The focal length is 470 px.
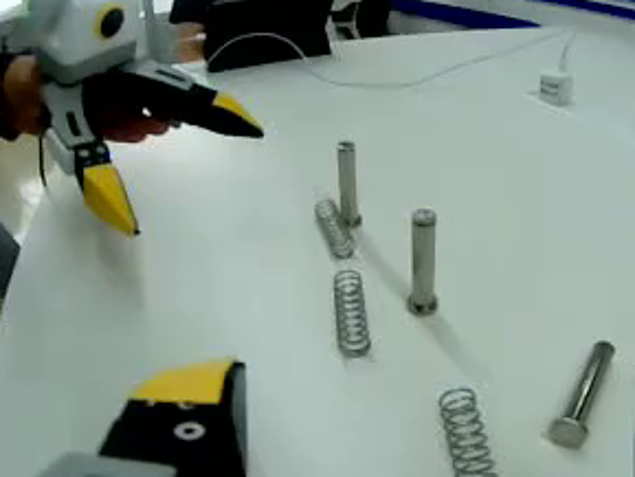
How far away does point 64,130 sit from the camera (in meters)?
0.26

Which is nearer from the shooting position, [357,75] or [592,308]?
[592,308]

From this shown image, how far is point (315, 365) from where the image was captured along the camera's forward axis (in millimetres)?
219

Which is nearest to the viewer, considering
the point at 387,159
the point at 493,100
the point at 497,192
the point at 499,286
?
the point at 499,286

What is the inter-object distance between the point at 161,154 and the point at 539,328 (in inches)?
14.95

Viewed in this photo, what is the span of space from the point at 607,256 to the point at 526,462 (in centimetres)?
16.2

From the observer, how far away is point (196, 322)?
25.0cm

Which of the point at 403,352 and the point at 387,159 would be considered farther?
the point at 387,159

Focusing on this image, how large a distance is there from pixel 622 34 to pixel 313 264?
100.43 inches

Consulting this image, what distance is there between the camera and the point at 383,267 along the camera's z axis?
27.7 cm

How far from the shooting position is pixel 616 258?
0.25m

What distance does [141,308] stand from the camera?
0.26 m

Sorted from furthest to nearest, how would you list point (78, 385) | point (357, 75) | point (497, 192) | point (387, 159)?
point (357, 75)
point (387, 159)
point (497, 192)
point (78, 385)

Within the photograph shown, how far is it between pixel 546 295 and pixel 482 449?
109mm

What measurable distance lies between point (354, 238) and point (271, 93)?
0.36 meters

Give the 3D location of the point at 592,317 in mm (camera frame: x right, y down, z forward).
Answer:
(142, 48, 214)

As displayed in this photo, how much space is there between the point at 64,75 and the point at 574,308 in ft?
1.10

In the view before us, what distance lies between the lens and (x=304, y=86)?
2.019 feet

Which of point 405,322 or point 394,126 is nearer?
point 405,322

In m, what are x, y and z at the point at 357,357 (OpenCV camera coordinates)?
(0.017, 0.058, 0.221)

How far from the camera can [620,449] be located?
0.15 metres

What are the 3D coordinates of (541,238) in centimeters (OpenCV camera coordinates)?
(14.5, 0.3, 27.9)

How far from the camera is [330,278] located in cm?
27.2
